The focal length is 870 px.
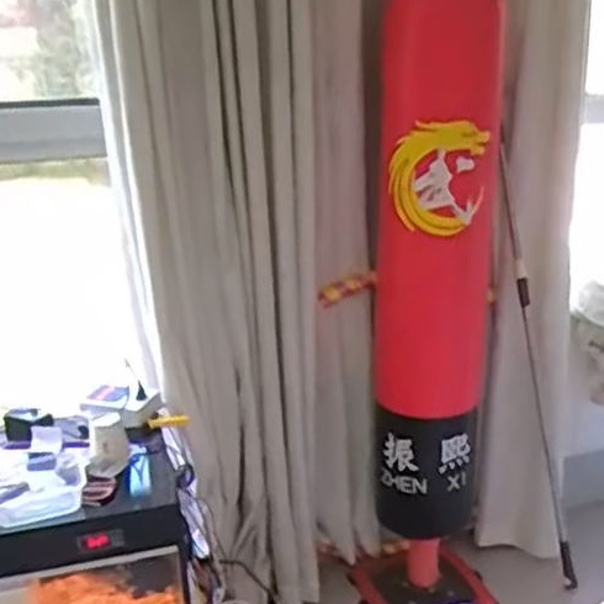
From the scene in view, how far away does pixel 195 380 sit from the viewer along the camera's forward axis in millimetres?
1845

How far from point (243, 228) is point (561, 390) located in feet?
2.881

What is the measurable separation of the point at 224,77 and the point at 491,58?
51.1 cm

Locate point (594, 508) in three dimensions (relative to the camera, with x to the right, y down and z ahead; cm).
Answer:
(74.7, 52.5, 213.8)

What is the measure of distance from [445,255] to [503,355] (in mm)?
325

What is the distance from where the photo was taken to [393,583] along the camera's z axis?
2.120 meters

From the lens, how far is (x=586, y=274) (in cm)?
201.4

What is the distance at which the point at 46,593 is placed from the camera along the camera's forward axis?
1.679 m

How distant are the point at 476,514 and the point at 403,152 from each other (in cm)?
104.8

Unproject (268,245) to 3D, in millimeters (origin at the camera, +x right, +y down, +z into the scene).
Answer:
(-70, -117, 1877)

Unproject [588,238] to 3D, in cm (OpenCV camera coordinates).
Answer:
(66.2, -14.7, 199.2)

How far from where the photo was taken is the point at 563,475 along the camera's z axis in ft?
7.273

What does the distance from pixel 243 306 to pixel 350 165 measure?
37.5 cm

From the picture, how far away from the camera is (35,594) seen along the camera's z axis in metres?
1.657

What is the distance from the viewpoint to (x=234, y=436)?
191.4 cm

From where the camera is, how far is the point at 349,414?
2.050 metres

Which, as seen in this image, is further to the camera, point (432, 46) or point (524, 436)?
point (524, 436)

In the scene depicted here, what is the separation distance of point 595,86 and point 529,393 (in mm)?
726

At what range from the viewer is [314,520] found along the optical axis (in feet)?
6.775

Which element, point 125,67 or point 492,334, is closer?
point 125,67

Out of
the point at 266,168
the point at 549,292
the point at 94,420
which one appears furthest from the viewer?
the point at 549,292

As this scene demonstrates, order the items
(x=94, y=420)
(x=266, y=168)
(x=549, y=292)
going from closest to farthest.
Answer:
(x=94, y=420) < (x=266, y=168) < (x=549, y=292)

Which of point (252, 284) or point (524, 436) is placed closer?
point (252, 284)
